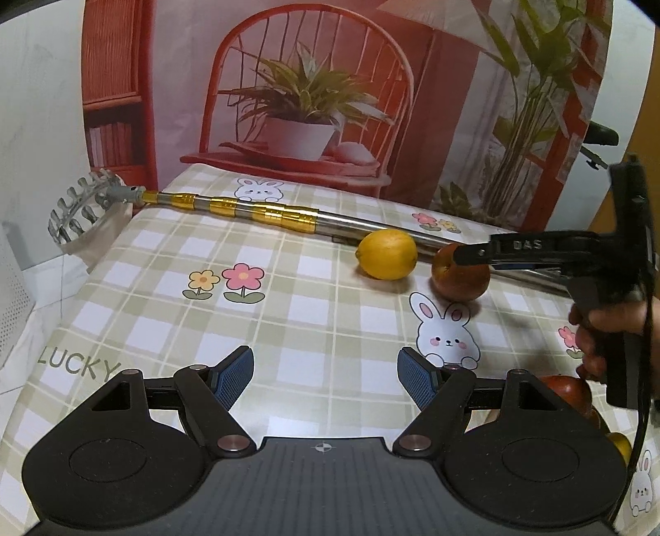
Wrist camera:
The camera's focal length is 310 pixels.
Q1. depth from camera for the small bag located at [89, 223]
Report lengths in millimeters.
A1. It's 348 millimeters away.

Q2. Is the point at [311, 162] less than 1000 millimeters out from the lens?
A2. yes

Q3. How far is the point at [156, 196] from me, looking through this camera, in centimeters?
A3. The point at [156, 196] sits about 36.6 centimeters away.

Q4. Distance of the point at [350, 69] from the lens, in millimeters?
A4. It's roughly 493 millimeters from the lens.

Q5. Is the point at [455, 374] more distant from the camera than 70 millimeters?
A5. yes

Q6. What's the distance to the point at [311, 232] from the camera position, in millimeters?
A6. That's 367 millimeters.

